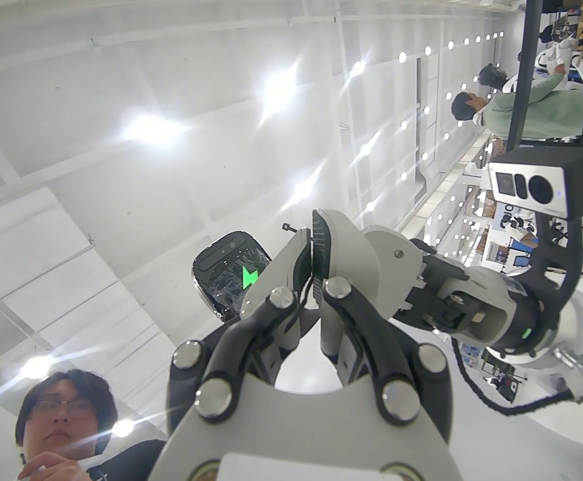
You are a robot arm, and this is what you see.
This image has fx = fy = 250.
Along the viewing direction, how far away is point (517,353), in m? 0.174 metres
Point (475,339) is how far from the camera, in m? 0.158 metres
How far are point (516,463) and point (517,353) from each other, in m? 0.249 metres
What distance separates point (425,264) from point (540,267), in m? 0.102 metres
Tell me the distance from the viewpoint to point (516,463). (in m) 0.278 metres
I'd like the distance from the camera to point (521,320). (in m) 0.161 metres
